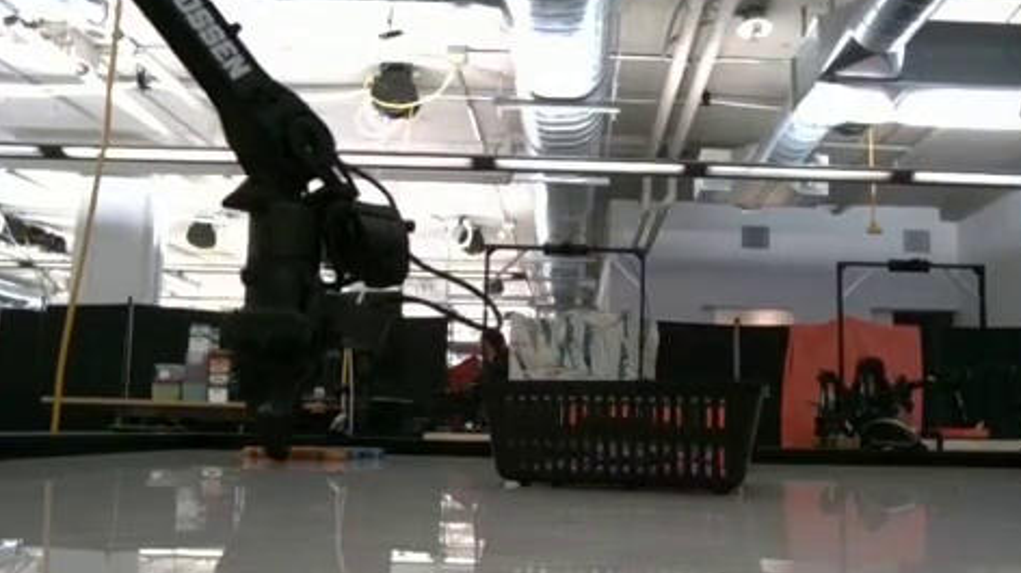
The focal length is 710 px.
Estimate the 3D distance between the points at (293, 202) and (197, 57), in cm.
12.2
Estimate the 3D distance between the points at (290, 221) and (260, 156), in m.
0.059
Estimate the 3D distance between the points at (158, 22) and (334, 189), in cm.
16.8
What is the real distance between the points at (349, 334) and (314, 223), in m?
0.099
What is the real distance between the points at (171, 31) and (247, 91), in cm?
6.3
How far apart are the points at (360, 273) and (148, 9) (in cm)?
24.4
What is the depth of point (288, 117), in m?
0.565
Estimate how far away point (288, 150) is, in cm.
56.1
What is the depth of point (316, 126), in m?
0.572
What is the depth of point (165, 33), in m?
0.534
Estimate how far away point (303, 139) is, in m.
0.563
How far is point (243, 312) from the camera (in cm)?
47.7
